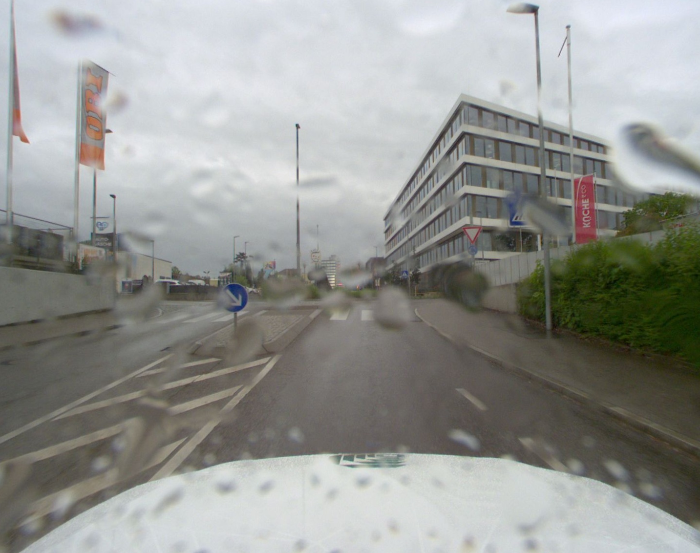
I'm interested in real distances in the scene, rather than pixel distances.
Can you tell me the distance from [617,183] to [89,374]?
8831cm

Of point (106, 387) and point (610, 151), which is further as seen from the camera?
point (610, 151)

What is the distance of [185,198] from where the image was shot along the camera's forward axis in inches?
377

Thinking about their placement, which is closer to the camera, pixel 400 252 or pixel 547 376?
pixel 547 376

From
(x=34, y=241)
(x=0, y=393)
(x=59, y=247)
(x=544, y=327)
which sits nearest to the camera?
(x=0, y=393)

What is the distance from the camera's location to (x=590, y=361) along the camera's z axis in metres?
7.51

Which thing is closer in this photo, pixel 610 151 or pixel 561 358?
pixel 561 358

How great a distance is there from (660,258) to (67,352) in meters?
11.0

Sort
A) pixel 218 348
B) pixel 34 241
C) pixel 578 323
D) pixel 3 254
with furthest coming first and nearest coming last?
pixel 34 241 > pixel 3 254 > pixel 578 323 > pixel 218 348

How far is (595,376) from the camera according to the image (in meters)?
6.54

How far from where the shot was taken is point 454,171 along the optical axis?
11824 mm

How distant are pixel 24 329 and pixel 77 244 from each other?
20.1ft

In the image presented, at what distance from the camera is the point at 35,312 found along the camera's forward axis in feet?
49.7

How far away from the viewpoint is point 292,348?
975 centimetres

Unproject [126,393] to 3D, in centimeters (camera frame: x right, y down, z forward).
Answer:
(-286, 148, 615)

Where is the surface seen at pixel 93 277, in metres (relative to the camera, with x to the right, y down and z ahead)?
(-10.04, 0.03, 18.79)

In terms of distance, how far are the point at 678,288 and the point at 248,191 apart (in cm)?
765

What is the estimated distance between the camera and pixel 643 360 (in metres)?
7.43

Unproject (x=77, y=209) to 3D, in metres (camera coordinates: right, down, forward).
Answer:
(-10.51, -2.57, 18.51)

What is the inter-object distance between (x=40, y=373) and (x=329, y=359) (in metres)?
4.55

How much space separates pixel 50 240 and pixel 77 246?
1018 millimetres

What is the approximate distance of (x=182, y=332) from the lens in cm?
951

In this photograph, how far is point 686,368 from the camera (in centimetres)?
666
